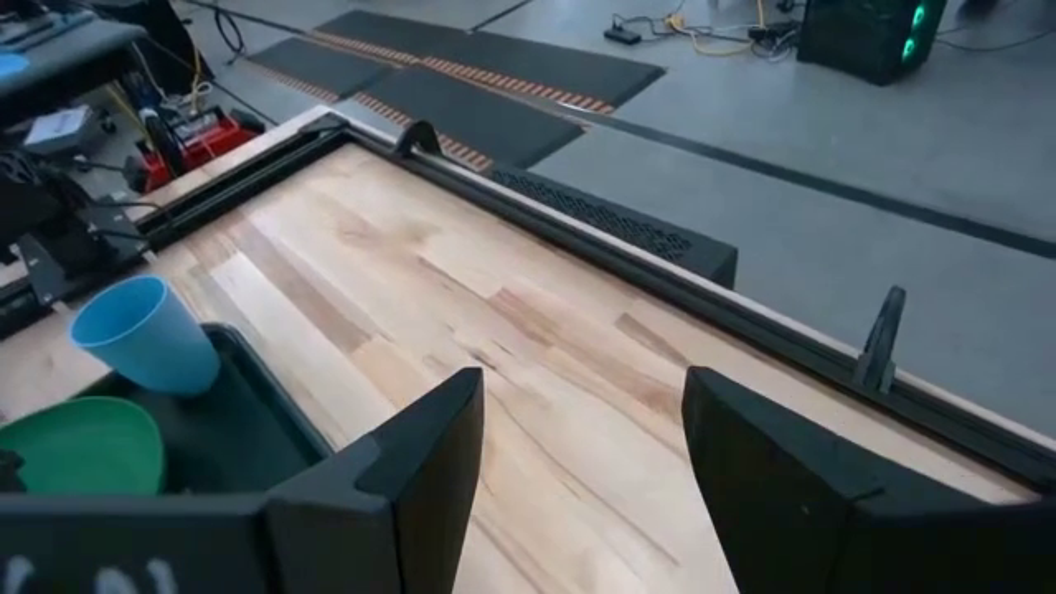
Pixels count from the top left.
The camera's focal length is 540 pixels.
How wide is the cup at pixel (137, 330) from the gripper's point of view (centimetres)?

7.6 centimetres

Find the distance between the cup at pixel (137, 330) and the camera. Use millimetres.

423 millimetres

